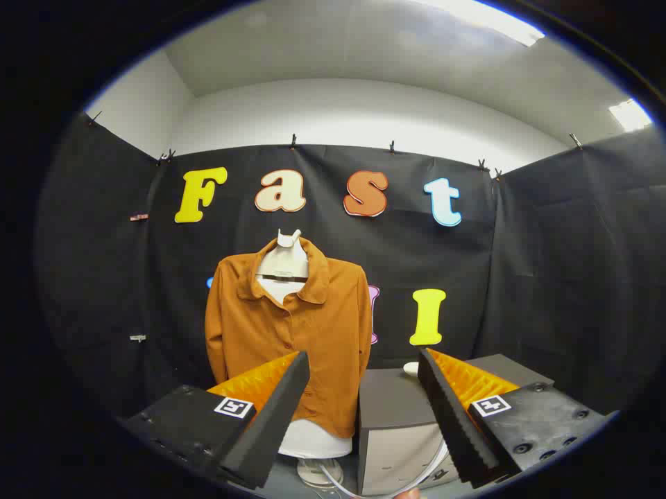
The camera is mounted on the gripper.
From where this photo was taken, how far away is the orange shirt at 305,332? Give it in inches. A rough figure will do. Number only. 20
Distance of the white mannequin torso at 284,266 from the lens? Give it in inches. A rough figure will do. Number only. 22
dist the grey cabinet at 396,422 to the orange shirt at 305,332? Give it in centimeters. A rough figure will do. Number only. 32
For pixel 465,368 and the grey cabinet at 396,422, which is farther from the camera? grey cabinet at 396,422
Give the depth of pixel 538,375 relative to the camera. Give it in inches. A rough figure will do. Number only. 13
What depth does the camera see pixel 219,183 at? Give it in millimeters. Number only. 987
